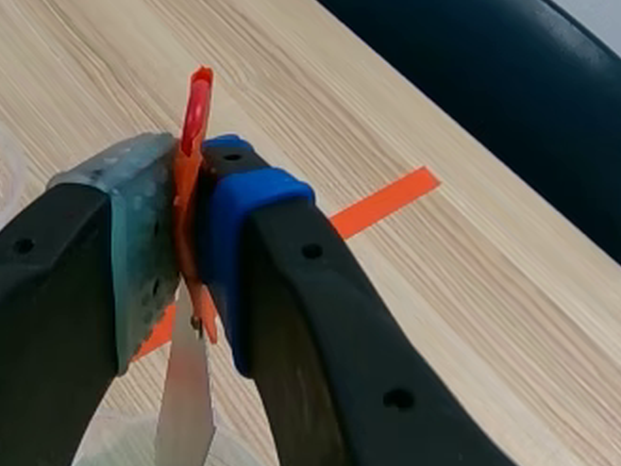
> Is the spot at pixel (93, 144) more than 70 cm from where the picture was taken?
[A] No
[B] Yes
A
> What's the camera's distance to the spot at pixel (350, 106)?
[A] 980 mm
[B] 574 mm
B
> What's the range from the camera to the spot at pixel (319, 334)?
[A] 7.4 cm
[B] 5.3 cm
A
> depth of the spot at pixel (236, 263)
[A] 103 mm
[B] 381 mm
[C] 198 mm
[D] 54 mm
A
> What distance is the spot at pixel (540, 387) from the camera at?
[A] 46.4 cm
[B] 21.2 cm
A
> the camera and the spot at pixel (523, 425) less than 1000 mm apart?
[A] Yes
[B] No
A
